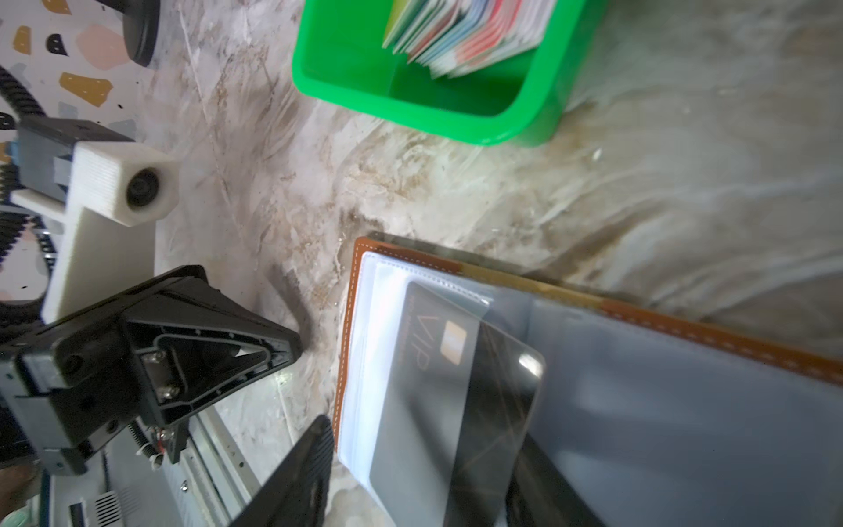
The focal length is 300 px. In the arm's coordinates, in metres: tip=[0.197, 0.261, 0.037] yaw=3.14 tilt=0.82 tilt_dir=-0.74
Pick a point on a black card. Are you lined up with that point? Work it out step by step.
Black card: pixel (455, 388)
Going straight down, the gripper lands at: (425, 425)
Gap right in the picture ≈ 0.013 m
Gap up in the picture ≈ 0.015 m
Picture right, in the arm's axes = (cos(yaw), sin(yaw)) = (cos(3.14), sin(3.14)) = (-1.000, 0.002)
Picture up, in the arm's axes = (-sin(yaw), cos(yaw)) = (-0.002, -1.000)
Move = gap right · picture right + gap up · picture up = 0.013 · (-1.000, 0.002) + 0.015 · (-0.002, -1.000) = (-0.013, -0.015) m
New position = tip + move = (0.197, 0.261) + (-0.013, -0.015) = (0.184, 0.246) m
Distance to move = √((-0.013)² + (-0.015)²) = 0.01985 m
Lined up (within 0.02 m)? 0.01985 < 0.02, so yes
